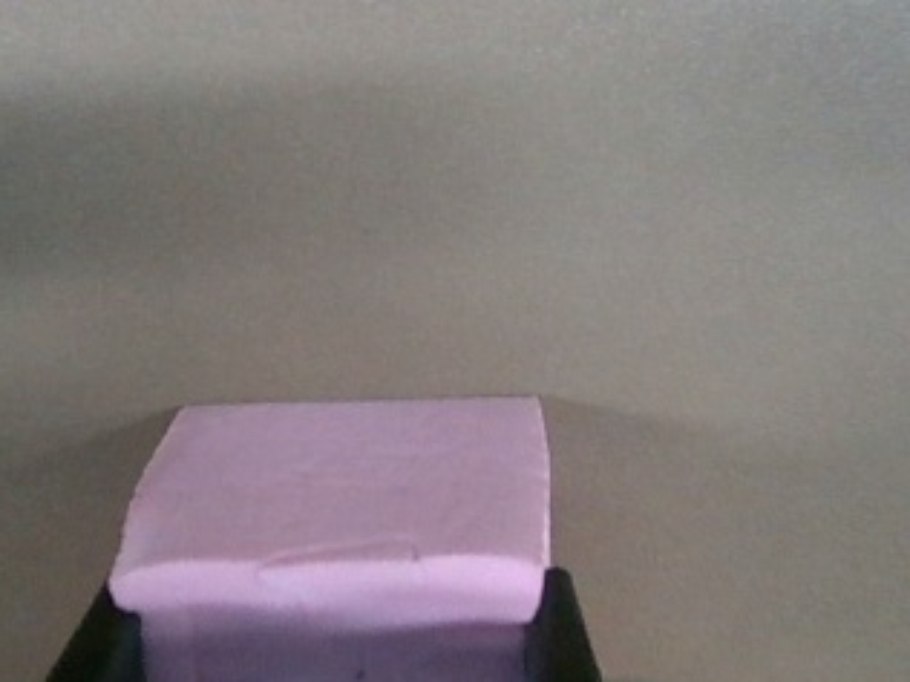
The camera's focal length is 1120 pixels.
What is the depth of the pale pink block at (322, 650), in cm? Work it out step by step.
Physical span ~ 4.7 cm
Opposite edges: (148, 650), (519, 650)
Span in the image = 519 - 148 = 371 px
Distance from the camera = focal length * physical span / span in the image = 1120 * 4.7 / 371 = 14.2 cm
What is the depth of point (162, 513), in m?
0.150
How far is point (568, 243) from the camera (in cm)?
18.8
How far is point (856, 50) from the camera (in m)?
0.182
